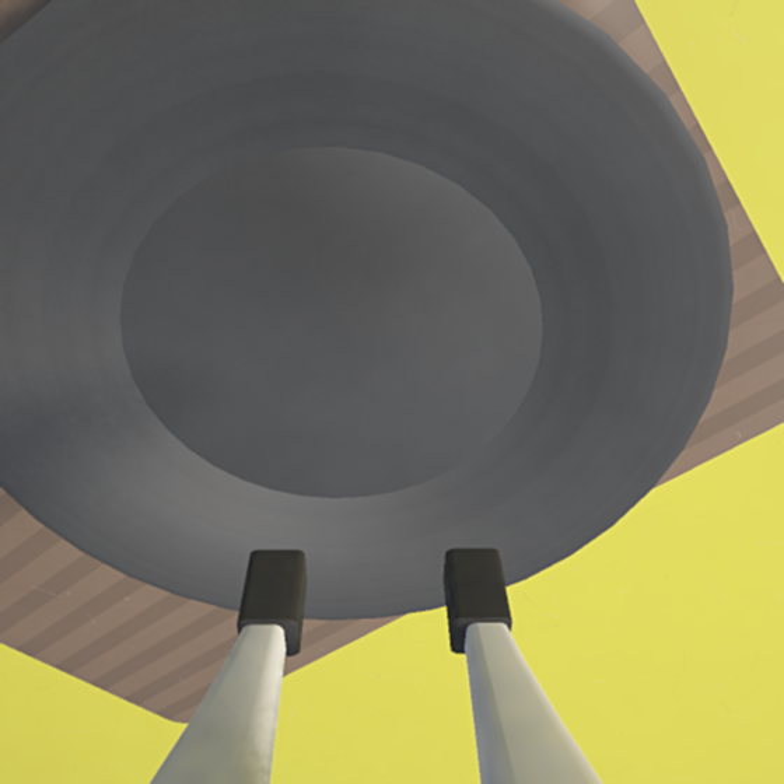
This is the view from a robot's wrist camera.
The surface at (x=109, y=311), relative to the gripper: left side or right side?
left

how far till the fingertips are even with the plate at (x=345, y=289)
~3.6 inches

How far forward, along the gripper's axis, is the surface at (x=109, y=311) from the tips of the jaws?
~3.6 inches

